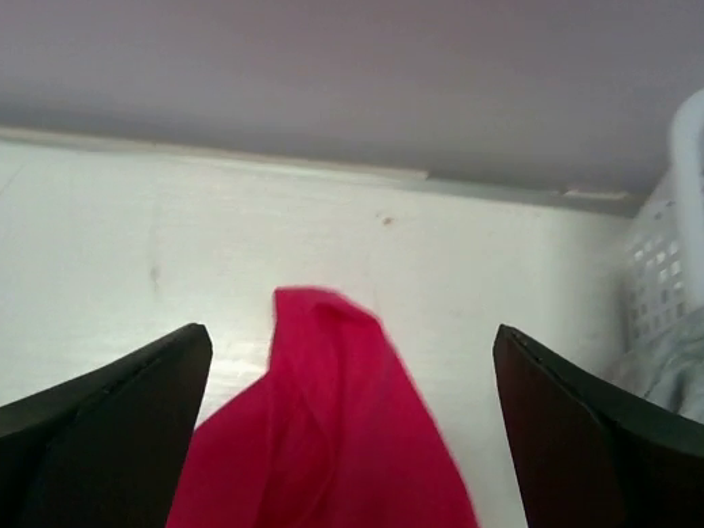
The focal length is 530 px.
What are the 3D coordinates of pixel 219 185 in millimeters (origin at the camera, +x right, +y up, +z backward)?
(-75, 45, -307)

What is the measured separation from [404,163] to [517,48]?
10.9 centimetres

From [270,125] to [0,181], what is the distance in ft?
0.483

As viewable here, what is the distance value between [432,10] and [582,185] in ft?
0.610

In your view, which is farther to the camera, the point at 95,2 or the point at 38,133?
the point at 38,133

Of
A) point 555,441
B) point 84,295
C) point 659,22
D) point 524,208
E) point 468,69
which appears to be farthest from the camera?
point 524,208

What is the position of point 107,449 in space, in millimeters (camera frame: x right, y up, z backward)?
(-43, -33, -95)

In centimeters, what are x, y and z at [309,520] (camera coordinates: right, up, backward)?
(-2.0, -12.4, -25.3)

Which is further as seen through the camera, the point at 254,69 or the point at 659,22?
the point at 254,69

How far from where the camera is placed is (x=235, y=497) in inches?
9.96

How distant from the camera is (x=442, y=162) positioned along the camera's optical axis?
325 mm

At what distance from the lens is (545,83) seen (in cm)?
25.3

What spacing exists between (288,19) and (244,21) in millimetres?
18

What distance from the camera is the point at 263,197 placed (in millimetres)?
308

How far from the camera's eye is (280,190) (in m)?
0.311

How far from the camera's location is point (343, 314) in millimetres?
285

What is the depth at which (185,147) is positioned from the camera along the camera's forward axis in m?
0.316

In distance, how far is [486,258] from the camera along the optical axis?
31.5cm

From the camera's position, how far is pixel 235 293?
28.9 centimetres

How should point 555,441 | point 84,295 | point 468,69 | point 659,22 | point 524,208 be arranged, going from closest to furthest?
point 555,441 < point 659,22 < point 468,69 < point 84,295 < point 524,208

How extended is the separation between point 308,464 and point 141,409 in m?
0.168

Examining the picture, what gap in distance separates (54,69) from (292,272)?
5.90 inches

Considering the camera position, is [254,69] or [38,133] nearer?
[254,69]
